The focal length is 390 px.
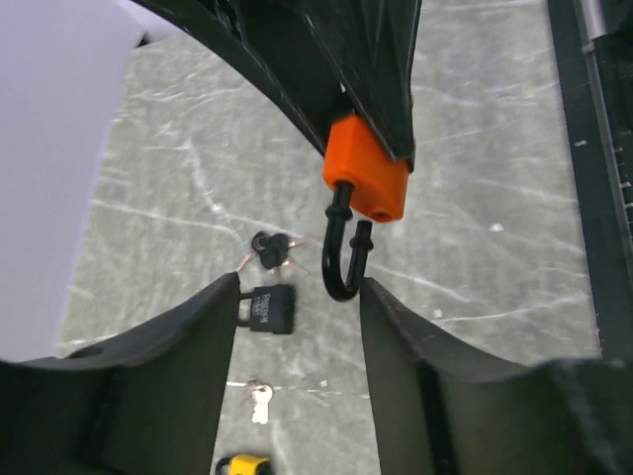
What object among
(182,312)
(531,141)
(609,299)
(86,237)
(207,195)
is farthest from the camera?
(86,237)

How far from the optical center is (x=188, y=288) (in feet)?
1.73

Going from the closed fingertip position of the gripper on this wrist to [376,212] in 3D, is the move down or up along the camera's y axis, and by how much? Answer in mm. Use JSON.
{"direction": "up", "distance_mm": 29}

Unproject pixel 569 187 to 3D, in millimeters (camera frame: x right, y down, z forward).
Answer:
(252, -52, 380)

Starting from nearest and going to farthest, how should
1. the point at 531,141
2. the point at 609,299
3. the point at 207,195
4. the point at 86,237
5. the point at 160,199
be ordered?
the point at 609,299 < the point at 531,141 < the point at 207,195 < the point at 160,199 < the point at 86,237

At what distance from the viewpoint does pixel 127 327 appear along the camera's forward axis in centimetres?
54.8

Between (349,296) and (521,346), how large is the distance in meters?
0.29

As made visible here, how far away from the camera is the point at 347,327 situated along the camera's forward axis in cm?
42.5

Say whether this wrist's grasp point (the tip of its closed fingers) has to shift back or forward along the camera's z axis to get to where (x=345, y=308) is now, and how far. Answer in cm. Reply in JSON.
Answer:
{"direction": "forward", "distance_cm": 28.3}

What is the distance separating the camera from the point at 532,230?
0.38 meters

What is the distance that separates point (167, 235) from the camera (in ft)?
1.88

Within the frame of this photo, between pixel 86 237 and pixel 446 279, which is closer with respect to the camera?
pixel 446 279

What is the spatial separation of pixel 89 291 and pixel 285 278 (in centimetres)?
34.4

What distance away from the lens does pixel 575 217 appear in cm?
37.0

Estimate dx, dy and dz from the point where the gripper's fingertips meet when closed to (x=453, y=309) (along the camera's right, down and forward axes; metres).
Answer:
(0.145, 0.052, 0.239)

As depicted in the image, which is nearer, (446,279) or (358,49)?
(358,49)

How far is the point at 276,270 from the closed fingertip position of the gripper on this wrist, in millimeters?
335

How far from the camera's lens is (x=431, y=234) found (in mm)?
419

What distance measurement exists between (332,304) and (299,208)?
13.3 cm

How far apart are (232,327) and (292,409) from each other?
327 mm

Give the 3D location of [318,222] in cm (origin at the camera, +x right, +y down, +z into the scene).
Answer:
(0.5, -2.2, 47.8)

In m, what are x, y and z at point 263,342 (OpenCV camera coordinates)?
(-0.061, 0.122, 0.459)

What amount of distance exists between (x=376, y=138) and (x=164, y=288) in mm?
472

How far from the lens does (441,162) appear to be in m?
0.44

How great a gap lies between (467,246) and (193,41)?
601 mm

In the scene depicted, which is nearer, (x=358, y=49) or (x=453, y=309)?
(x=358, y=49)

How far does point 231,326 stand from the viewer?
0.431ft
